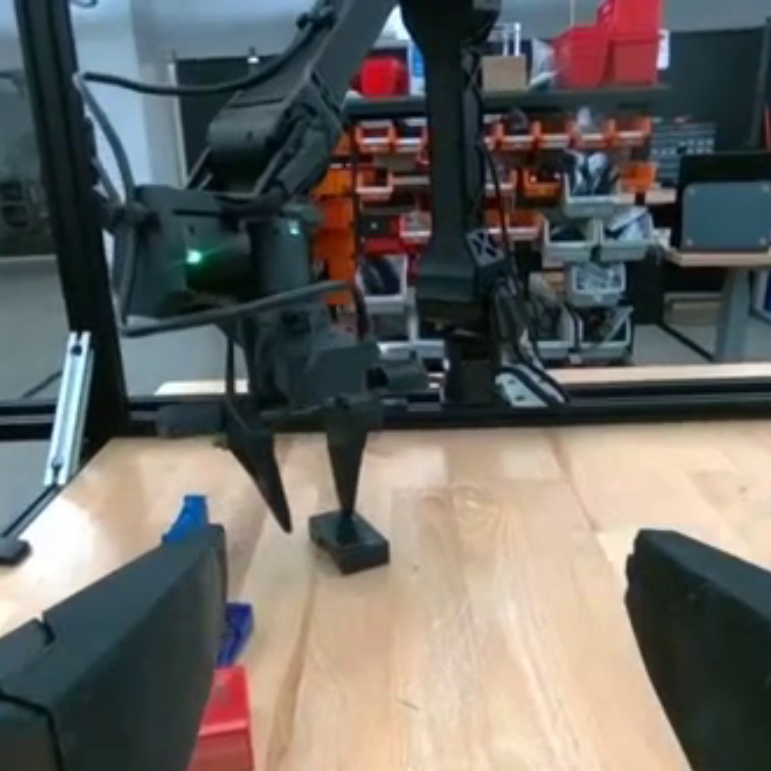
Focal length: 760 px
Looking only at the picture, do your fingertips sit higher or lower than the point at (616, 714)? higher
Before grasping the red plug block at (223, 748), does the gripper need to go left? yes
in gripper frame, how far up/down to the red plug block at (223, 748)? down: 19cm
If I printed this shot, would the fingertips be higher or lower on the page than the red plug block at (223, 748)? higher
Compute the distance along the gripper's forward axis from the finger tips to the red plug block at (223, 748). approximately 16cm
